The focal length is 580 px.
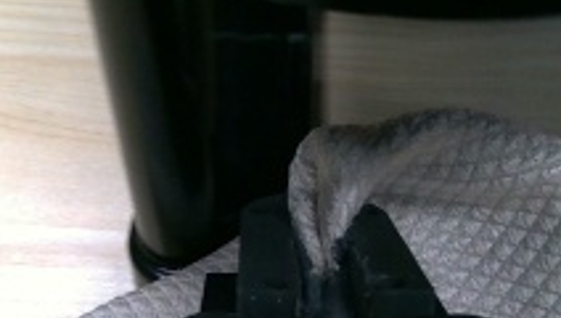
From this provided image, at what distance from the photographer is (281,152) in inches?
5.83

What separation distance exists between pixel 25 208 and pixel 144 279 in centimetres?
4.0

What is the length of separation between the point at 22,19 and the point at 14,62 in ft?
0.065

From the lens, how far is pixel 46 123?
15.7cm

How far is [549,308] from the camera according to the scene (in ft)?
0.317

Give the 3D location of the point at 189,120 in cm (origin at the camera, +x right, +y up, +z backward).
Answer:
(-1.6, 0.6, -9.8)

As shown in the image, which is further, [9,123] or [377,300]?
[9,123]

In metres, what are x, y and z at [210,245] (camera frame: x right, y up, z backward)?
(-0.014, -0.018, -0.116)

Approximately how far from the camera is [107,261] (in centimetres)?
13.0

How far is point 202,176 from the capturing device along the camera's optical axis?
0.329 feet

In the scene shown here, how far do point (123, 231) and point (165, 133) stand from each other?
4.7cm

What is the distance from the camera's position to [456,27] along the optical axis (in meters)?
0.191

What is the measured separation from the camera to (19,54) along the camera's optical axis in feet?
0.570

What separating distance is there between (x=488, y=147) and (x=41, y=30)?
14.0 cm

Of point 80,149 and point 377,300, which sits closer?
point 377,300

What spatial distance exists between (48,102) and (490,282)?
125 millimetres

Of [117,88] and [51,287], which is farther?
[51,287]

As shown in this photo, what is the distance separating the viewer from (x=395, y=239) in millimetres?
89

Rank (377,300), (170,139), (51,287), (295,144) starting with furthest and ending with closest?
(295,144) → (51,287) → (170,139) → (377,300)

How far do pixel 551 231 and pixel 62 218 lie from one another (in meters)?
0.107

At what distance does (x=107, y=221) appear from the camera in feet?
0.450

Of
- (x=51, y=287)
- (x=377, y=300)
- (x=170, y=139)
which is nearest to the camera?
(x=377, y=300)

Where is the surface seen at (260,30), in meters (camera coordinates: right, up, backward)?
(-0.006, 0.037, -0.172)
